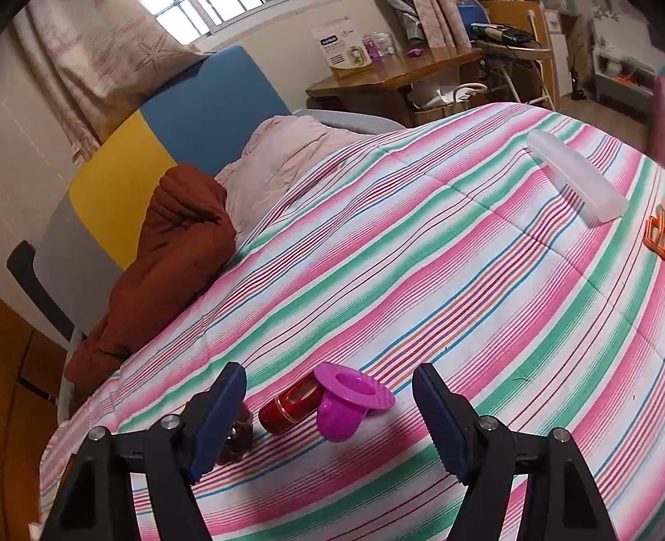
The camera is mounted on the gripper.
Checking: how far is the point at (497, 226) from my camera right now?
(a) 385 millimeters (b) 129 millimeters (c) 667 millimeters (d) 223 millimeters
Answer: d
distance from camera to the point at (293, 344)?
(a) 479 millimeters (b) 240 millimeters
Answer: b
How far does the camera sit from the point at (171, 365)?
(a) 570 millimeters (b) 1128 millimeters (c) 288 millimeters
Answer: c
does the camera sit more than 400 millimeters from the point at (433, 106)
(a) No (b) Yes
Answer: b
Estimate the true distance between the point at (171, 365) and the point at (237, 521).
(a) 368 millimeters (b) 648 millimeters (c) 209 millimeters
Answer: c
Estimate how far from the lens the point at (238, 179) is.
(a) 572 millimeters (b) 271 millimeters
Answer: a
